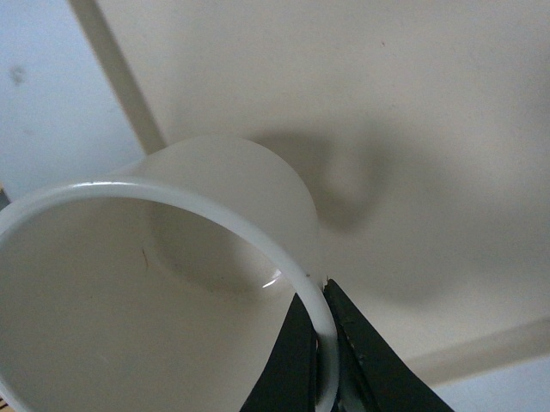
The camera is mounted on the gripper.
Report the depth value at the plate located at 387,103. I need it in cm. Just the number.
16.7
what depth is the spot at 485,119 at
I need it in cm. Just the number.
16.4
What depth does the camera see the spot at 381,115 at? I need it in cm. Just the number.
16.9
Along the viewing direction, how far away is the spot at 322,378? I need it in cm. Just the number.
8.1
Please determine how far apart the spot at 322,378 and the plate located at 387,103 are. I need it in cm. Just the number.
13.4
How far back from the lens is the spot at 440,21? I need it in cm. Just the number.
15.8
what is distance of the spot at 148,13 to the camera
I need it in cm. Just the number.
17.6
